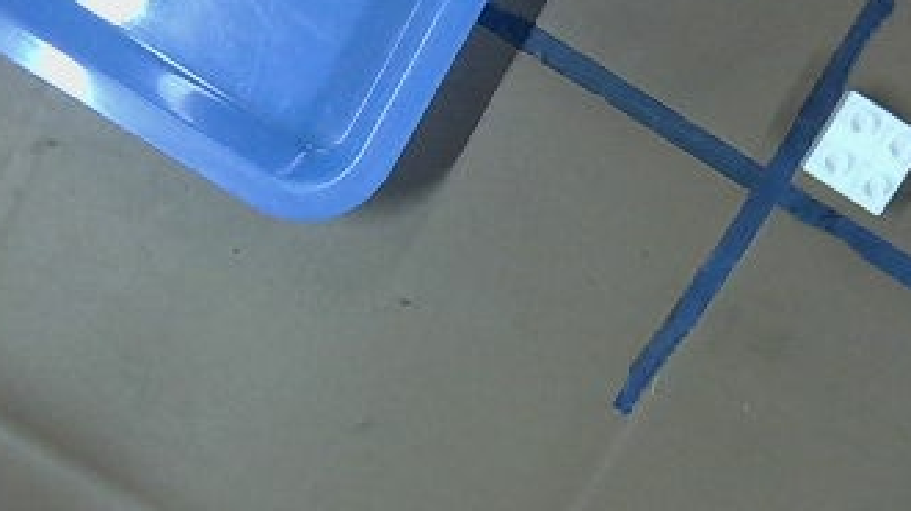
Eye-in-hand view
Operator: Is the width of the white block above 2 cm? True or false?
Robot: True
